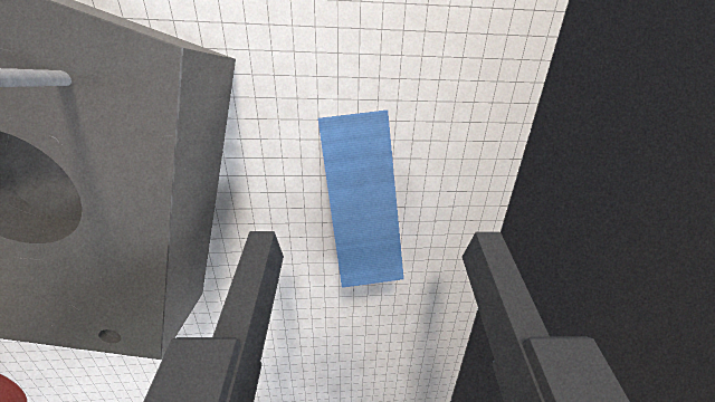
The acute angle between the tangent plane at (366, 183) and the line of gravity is 75°.
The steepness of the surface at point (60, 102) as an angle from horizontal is 0°.
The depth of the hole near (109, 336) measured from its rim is 0.4cm.
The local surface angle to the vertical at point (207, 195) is 0°.
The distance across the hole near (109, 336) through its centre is 1.1cm.
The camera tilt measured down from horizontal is 65°.
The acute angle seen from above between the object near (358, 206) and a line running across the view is 84°.
